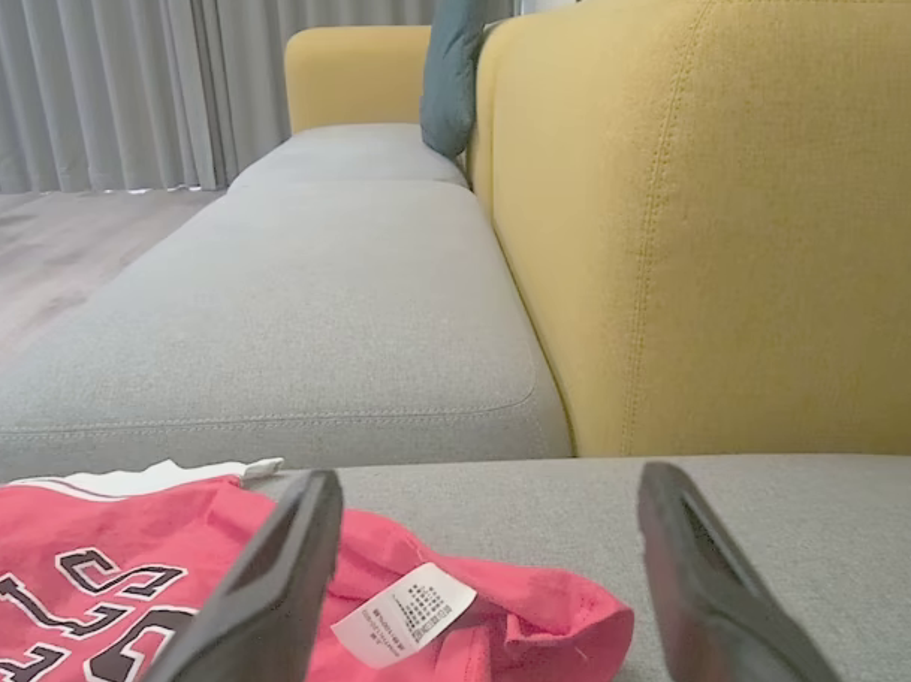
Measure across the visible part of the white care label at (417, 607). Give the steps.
Physical size ≈ 4.7 cm
Endpoints: (353, 653), (456, 580)
Size in pixels = √((456 − 353)² + (653 − 580)²) = 126 px
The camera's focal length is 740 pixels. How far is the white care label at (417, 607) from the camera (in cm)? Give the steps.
Depth = focal length × physical size ÷ size in pixels = 740 × 4.7 ÷ 126 = 27.6 cm
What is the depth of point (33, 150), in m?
3.447
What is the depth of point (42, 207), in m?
3.207
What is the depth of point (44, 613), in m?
0.337
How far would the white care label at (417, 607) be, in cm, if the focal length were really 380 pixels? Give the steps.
Depth = focal length × physical size ÷ size in pixels = 380 × 4.7 ÷ 126 = 14.2 cm
